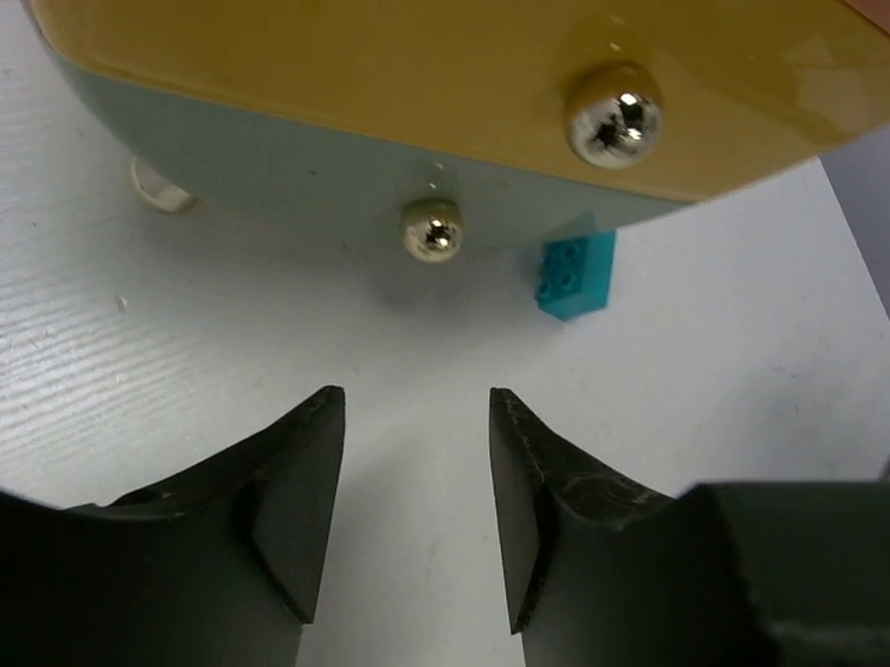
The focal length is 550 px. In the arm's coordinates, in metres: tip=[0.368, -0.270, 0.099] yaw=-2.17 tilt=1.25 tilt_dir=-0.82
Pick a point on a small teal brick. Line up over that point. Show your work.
Small teal brick: pixel (576, 267)
Where the gripper would land: (312, 431)
Offset right in the picture ≈ 0.121 m
Offset up in the picture ≈ 0.087 m
Picture right, in the arm's axes = (cos(yaw), sin(yaw)) = (cos(-2.17), sin(-2.17)) = (-0.564, -0.826)
Picture up, in the arm's axes = (-sin(yaw), cos(yaw)) = (0.826, -0.564)
Move = offset right × picture right + offset up × picture up = 0.121 × (-0.564, -0.826) + 0.087 × (0.826, -0.564) = (0.004, -0.149) m
Target = tip + move = (0.368, -0.270) + (0.004, -0.149) = (0.372, -0.419) m
Distance to move = √(0.004² + (-0.149)²) = 0.149 m
Lined up to begin with (within 0.02 m)? 0.149 ≥ 0.02, so no
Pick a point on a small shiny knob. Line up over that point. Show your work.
Small shiny knob: pixel (431, 221)
Where the gripper would land: (312, 431)
Offset right in the picture ≈ 0.011 m
Offset up in the picture ≈ 0.062 m
Picture right, in the arm's axes = (cos(yaw), sin(yaw)) = (cos(-2.17), sin(-2.17)) = (-0.564, -0.826)
Picture up, in the arm's axes = (-sin(yaw), cos(yaw)) = (0.826, -0.564)
Move = offset right × picture right + offset up × picture up = 0.011 × (-0.564, -0.826) + 0.062 × (0.826, -0.564) = (0.045, -0.044) m
Target = tip + move = (0.368, -0.270) + (0.045, -0.044) = (0.413, -0.314) m
Distance to move = √(0.045² + (-0.044)²) = 0.063 m
Lined up to begin with (within 0.02 m)? 0.063 ≥ 0.02, so no
